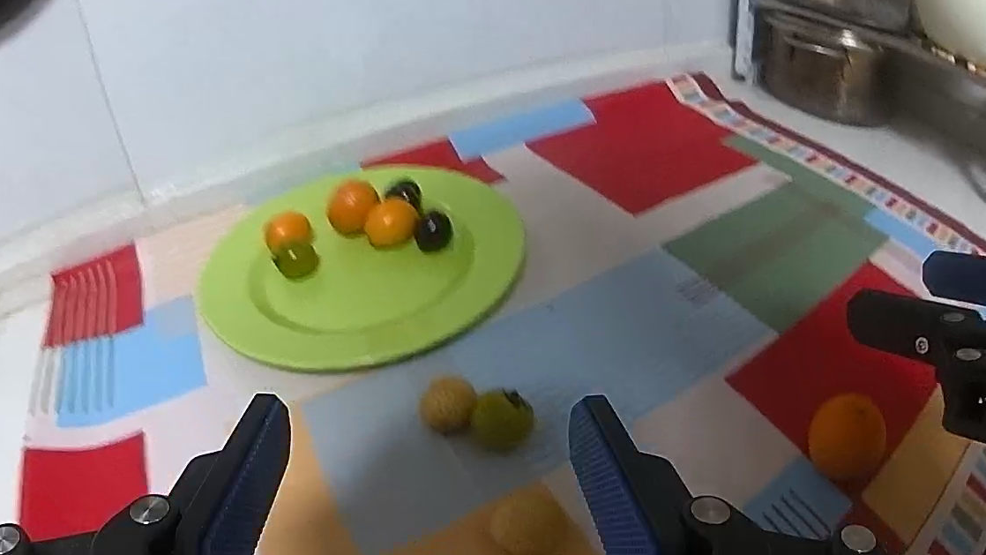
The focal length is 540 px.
By my estimate, the green fruit seen at (x=503, y=419) is 22.7 cm from the camera.
Looking at the green plate and the orange, what sits nearer the lens is the orange.
A string stretched from the yellow fruit seen at (x=447, y=404) to the green fruit seen at (x=503, y=419) would measure 2.8 cm.
The vector from the orange seen at (x=847, y=435) to the green plate seen at (x=454, y=289) has a length of 23.1 cm.
The range from the camera to the yellow fruit seen at (x=447, y=404) is 24.1 cm.
The breadth of the green fruit seen at (x=503, y=419) is about 2.7 cm.
